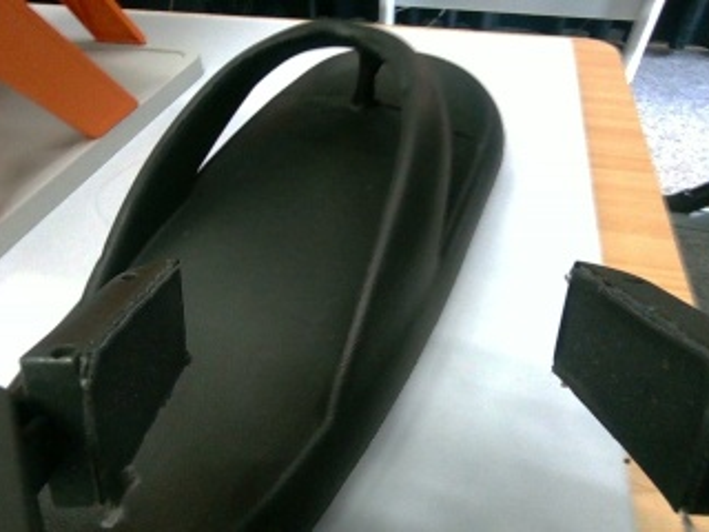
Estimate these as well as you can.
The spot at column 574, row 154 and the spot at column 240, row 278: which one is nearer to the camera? the spot at column 240, row 278
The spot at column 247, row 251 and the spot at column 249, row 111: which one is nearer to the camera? the spot at column 247, row 251
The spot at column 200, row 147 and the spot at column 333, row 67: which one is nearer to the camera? the spot at column 200, row 147
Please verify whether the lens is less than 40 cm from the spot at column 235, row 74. yes
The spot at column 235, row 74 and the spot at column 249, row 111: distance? about 10.6 cm
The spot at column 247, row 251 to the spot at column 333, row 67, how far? about 15.1 cm
